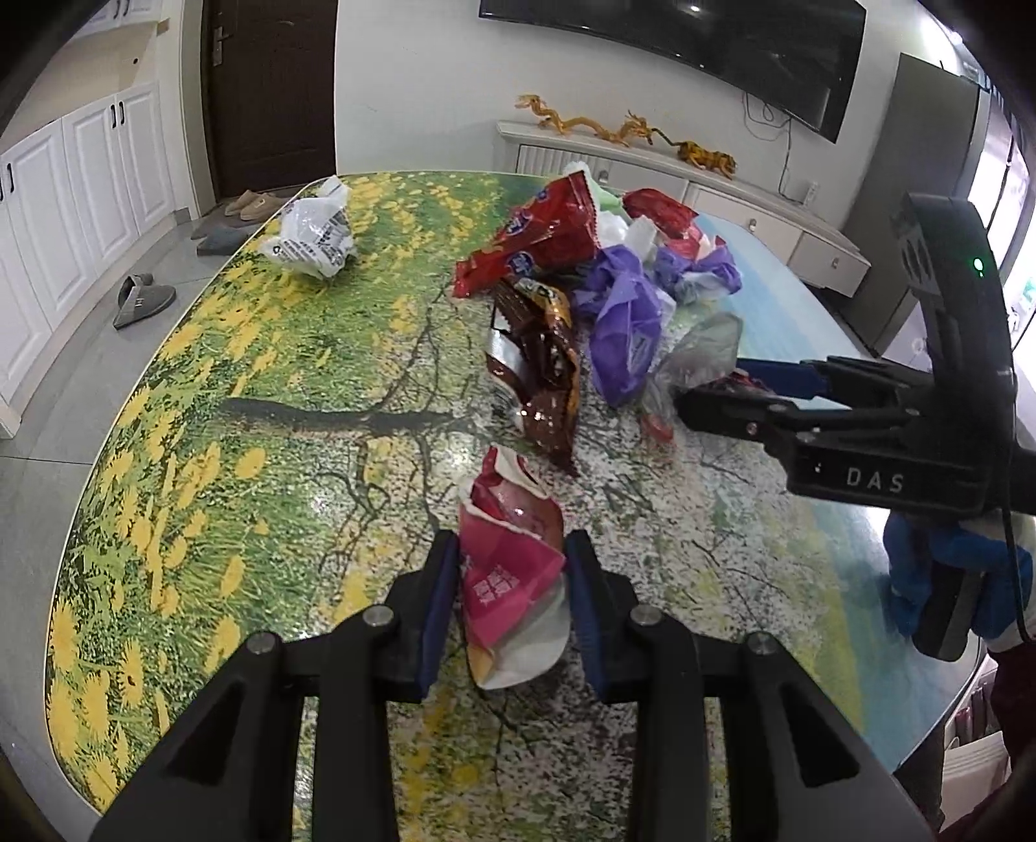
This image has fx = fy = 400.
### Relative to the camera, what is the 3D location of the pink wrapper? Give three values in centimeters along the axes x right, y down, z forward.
(0.0, 3.6, 10.5)

